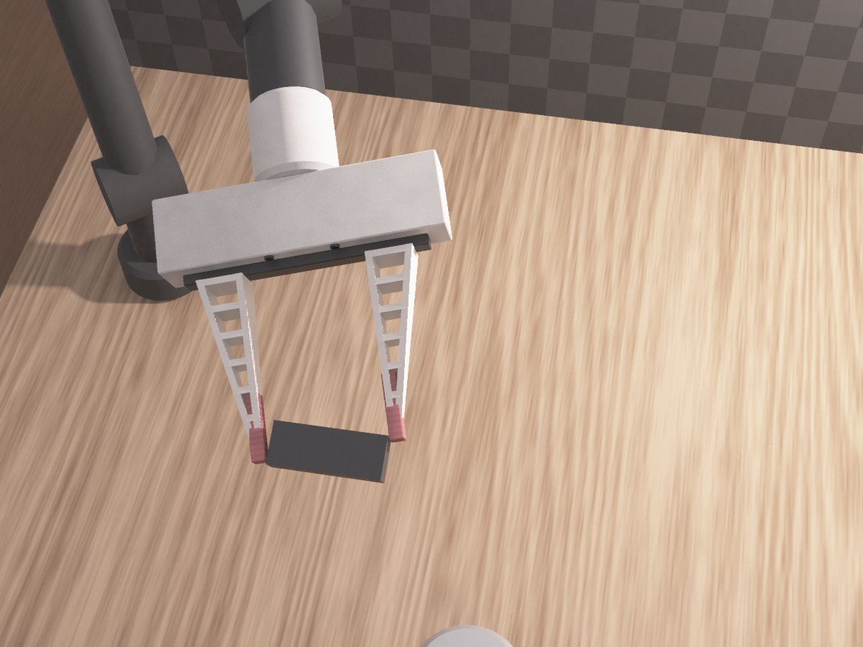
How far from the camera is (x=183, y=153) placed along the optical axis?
3.659 feet

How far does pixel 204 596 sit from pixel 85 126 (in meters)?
0.474

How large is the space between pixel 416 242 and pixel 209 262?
104mm

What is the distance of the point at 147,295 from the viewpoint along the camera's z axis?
1.014m

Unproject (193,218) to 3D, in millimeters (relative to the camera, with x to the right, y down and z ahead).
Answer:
(-121, -54, 648)

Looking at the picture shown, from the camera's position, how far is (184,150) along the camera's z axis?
111.7 centimetres

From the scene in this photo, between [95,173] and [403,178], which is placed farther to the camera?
[95,173]

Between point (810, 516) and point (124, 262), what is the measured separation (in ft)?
1.806

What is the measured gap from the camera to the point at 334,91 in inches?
45.53

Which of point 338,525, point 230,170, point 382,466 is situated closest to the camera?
point 382,466

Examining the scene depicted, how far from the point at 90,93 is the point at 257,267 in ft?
1.016

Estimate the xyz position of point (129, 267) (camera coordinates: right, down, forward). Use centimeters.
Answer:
(-23.6, -4.4, 99.8)

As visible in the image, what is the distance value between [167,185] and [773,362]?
0.475 m

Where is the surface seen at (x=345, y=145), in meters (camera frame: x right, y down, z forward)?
(-0.075, -0.156, 1.117)

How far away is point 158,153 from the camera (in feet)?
3.060

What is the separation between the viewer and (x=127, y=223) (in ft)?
3.129

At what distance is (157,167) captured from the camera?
930 mm

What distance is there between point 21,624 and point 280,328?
0.954ft

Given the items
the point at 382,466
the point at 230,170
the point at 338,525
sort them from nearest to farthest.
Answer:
the point at 382,466 < the point at 338,525 < the point at 230,170

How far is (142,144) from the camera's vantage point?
3.007ft

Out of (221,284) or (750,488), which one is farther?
(750,488)

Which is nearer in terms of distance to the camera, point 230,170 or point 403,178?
point 403,178

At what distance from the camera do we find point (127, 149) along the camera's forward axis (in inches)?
35.90
